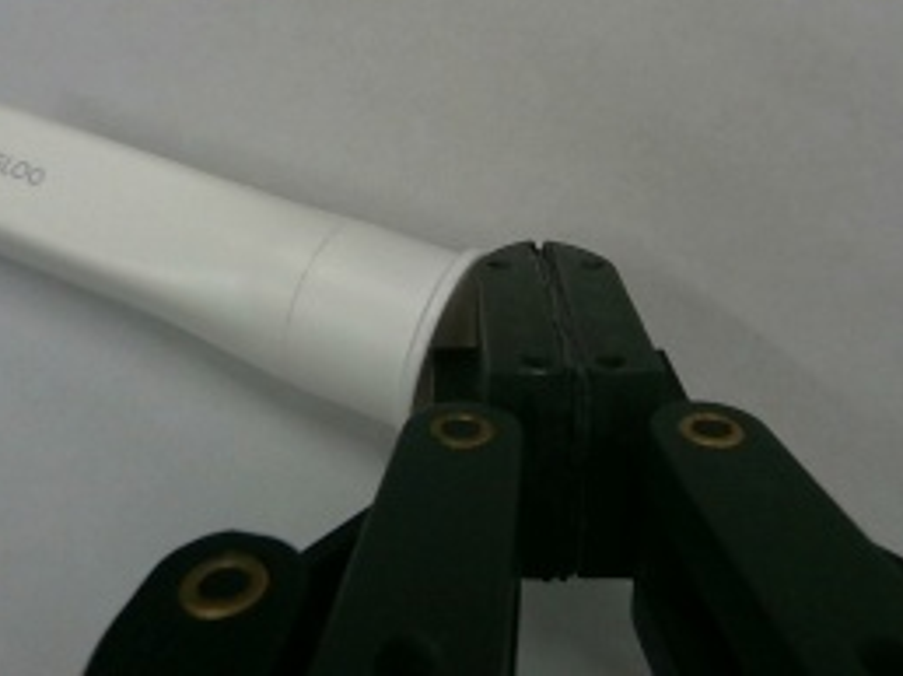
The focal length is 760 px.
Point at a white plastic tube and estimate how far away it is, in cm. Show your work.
Position in the image: (176, 257)
Edges: (142, 311), (194, 170)
Span in the image = √((194 - 142)² + (311 - 170)²) = 150 px
Actual span ≈ 2.0 cm
Depth = focal length · actual span / span in the image = 760 · 2.0 / 150 = 10.1 cm
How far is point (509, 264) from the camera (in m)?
0.093
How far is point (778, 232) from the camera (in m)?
0.117
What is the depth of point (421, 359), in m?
0.088
